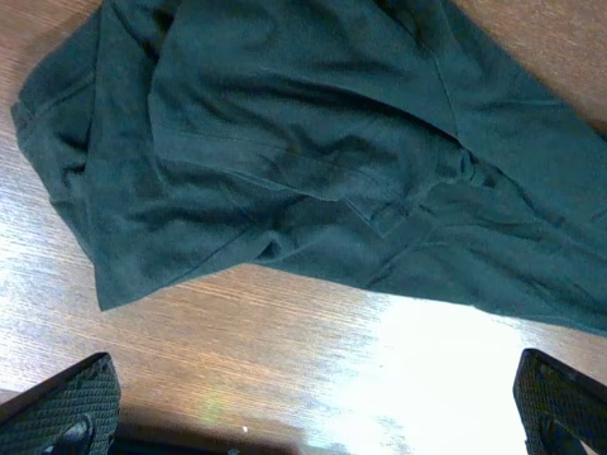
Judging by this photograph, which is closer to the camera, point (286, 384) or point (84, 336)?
point (84, 336)

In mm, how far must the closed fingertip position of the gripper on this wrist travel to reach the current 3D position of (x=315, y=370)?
259

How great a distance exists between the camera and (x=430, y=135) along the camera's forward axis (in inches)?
10.67

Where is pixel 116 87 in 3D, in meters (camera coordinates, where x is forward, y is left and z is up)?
(0.245, 0.110, 0.082)

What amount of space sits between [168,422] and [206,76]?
0.903 feet

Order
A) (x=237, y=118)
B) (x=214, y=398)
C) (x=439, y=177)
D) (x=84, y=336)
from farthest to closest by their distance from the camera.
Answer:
(x=214, y=398) > (x=84, y=336) > (x=439, y=177) > (x=237, y=118)

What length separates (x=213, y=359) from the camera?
1.073 feet

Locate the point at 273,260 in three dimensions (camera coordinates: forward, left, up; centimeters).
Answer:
(28.6, 2.0, -2.3)

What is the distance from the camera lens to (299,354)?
0.332 meters

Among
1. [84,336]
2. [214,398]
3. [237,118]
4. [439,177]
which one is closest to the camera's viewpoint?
[237,118]

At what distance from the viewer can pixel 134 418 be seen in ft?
1.112

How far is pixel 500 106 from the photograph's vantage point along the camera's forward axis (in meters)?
0.269

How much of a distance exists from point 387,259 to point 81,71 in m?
0.233

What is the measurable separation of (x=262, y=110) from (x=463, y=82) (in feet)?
0.430

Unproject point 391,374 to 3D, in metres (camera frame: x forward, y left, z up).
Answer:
(0.347, -0.075, -0.126)

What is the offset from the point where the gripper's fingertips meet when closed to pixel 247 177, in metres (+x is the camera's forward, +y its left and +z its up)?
(0.179, 0.040, 0.067)

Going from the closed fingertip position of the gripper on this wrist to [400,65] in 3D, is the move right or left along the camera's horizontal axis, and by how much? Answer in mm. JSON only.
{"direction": "right", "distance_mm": 58}

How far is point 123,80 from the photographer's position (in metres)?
0.244

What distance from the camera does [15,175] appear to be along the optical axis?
0.271m

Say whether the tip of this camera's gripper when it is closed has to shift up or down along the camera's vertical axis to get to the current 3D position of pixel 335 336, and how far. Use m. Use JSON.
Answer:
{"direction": "down", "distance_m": 0.054}

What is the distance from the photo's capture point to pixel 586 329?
0.340m

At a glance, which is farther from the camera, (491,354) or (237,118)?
(491,354)

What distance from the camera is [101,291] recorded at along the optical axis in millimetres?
278

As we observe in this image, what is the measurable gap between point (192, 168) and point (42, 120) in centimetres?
9.1

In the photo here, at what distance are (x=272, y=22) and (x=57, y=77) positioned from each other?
13.1cm

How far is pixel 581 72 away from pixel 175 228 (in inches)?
11.78
